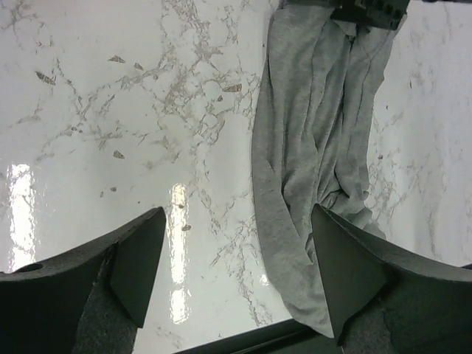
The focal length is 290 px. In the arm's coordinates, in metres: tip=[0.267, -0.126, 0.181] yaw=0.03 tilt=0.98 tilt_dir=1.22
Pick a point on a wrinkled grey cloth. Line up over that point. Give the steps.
Wrinkled grey cloth: at (323, 75)
Going straight down, the gripper lands at: (159, 196)
Gap right in the picture ≈ 0.211 m
Gap up in the picture ≈ 0.155 m
Picture right, in the arm's axes = (cos(yaw), sin(yaw)) = (cos(0.03), sin(0.03)) = (1.000, 0.030)
Picture up, in the arm's axes = (-sin(yaw), cos(yaw)) = (-0.030, 1.000)
Move = gap right × picture right + gap up × picture up = 0.211 × (1.000, 0.030) + 0.155 × (-0.030, 1.000) = (0.206, 0.161) m
Target = tip + move = (0.267, -0.126) + (0.206, 0.161) = (0.473, 0.035) m
Length of the move = √(0.206² + 0.161²) = 0.261 m
Lined up to begin with (within 0.02 m)? 0.261 ≥ 0.02, so no
